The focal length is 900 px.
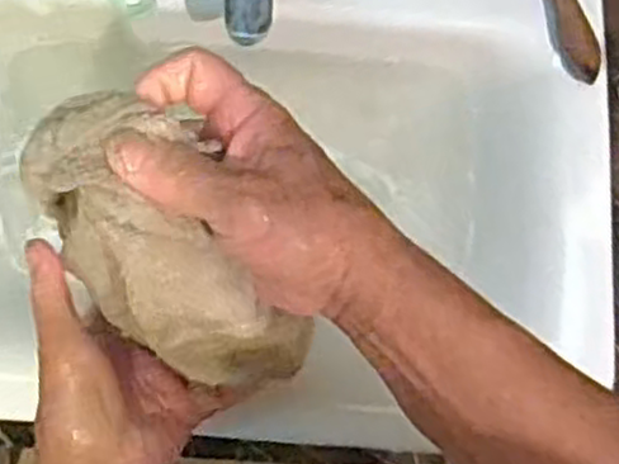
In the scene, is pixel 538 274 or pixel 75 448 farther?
pixel 538 274

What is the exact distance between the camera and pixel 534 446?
39.1 centimetres

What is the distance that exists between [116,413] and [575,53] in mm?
419

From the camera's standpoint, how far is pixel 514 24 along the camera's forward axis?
0.686 m

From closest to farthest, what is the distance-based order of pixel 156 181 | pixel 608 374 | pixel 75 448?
pixel 156 181
pixel 75 448
pixel 608 374

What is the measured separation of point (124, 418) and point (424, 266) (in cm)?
19.3

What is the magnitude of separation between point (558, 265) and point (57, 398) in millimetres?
383

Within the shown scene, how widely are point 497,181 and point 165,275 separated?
0.366 m

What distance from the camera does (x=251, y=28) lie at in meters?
0.598

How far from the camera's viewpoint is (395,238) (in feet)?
1.309

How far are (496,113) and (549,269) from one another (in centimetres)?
12.3

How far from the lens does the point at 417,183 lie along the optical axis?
71.8cm

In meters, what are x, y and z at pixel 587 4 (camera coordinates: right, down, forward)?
(0.207, -0.171, 0.681)

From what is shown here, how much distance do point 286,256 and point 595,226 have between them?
36.4cm

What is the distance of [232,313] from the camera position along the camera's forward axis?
43.6cm

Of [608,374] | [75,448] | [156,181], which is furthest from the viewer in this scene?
[608,374]

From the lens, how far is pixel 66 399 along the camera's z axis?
0.472m

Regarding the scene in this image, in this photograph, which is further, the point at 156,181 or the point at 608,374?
the point at 608,374

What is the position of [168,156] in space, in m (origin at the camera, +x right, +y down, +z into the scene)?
(-0.061, -0.033, 0.384)

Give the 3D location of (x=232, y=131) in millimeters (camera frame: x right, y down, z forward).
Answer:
(-34, -45, 399)

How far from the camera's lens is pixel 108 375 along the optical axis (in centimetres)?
48.2

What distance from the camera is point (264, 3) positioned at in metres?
0.602

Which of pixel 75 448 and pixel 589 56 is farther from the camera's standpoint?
pixel 589 56
